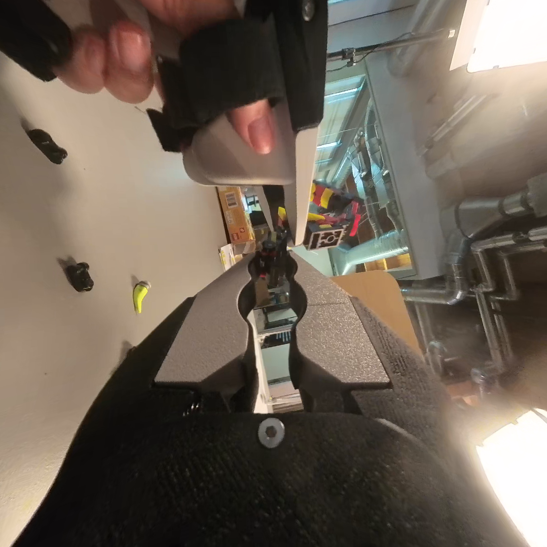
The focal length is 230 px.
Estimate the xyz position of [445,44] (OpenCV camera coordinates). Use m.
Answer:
(1.923, -2.562, 2.572)

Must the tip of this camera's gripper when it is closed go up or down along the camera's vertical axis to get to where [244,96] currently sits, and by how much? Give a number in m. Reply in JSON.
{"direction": "up", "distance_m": 0.055}

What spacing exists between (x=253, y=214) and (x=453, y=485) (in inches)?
171.86

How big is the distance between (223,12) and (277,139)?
4.4cm

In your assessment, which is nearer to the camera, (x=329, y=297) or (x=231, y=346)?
(x=231, y=346)

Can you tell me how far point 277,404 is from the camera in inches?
91.46

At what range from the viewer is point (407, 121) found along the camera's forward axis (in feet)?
9.440

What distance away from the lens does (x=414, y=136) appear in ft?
9.389

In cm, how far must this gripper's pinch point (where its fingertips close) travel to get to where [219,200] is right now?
39.3

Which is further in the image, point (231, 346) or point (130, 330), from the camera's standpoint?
point (130, 330)

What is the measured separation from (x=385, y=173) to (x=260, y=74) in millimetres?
4150

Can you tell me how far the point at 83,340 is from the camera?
4.32 inches

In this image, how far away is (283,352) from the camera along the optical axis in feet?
15.632

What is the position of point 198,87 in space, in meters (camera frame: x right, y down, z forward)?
(-0.028, -0.069, 0.085)

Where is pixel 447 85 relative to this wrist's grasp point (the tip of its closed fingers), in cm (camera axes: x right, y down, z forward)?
(197.0, -211.4, 244.9)

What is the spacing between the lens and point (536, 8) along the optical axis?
0.622 m

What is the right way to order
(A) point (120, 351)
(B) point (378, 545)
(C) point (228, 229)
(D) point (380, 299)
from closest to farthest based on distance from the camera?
(B) point (378, 545) < (A) point (120, 351) < (C) point (228, 229) < (D) point (380, 299)

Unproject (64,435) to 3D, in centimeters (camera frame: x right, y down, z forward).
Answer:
(-8.4, 6.6, 9.3)

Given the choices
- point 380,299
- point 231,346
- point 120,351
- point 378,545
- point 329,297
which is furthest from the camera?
point 380,299

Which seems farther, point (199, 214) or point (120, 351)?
point (199, 214)

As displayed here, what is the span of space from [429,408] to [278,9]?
0.138m

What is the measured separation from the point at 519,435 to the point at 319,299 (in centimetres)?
92.2

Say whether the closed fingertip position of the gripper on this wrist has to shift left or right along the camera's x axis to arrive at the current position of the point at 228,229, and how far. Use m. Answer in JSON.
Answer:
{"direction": "left", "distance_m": 0.097}

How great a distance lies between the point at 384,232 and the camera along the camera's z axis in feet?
14.628

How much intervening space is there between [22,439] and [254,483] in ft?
0.302

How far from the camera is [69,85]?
9.5cm

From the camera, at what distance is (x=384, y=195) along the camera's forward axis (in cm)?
369.2
